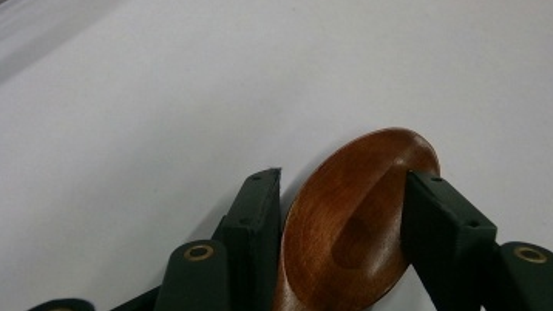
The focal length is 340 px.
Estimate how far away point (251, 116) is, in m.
0.129
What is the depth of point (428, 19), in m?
0.172
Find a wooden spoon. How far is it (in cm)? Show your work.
Position in the image: (342, 259)
Edge pixels: (284, 230), (403, 270)
Size in pixels = sqrt((403 - 284)**2 + (270 - 230)**2) = 126 px
Real size ~ 3.5 cm
Distance = focal length * real size / size in pixels = 340 * 3.5 / 126 = 9.4 cm
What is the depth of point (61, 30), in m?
0.131
